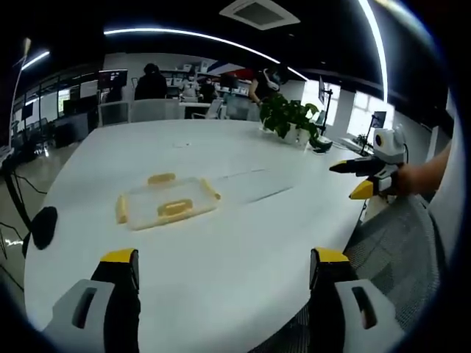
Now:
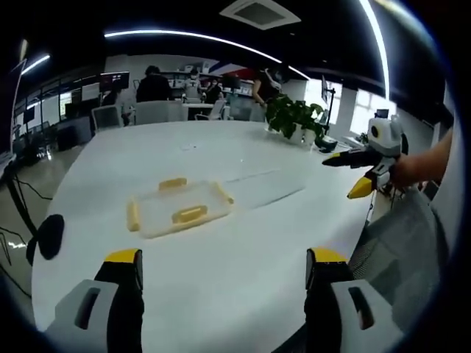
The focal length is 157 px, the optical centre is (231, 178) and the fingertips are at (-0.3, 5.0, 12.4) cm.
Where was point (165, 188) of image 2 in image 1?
[153, 183]
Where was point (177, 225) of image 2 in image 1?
[163, 218]
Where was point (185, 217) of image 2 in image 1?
[170, 210]
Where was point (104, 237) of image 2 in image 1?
[94, 229]
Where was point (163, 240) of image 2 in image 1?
[150, 232]
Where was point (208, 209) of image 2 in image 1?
[193, 203]
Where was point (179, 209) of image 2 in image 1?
[164, 202]
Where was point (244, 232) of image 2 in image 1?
[230, 227]
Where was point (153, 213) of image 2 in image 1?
[141, 206]
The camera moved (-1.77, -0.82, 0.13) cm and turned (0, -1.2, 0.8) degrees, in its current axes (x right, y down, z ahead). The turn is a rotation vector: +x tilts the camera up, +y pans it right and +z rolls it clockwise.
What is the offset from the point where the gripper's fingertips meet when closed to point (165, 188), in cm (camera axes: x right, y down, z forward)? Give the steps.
Match in image 1: (153, 183)
Lens distortion: small
Corrected for the turn = (153, 183) rotated by (0, 1.2, -0.8) degrees = (157, 184)
Disparity in x = 157 - 165 = -8 px, too small to triangulate
Depth by eye ≈ 29.8 cm
Right of the camera ≈ -13.6 cm
Down from the camera ≈ 2.1 cm
Offset = (right, down, depth) - fingertips = (-13.6, 2.1, 29.8) - (-0.3, 5.0, 12.4) = (-13.3, -2.9, 17.4) cm
Between the fingers? no
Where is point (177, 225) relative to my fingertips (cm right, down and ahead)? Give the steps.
Match in image 1: (163, 218)
Lens distortion: too large to triangulate
Depth by eye ≈ 23.5 cm
Right of the camera ≈ -8.8 cm
Down from the camera ≈ 7.6 cm
Offset = (right, down, depth) - fingertips = (-8.8, 7.6, 23.5) - (-0.3, 5.0, 12.4) = (-8.5, 2.6, 11.1) cm
Between the fingers? no
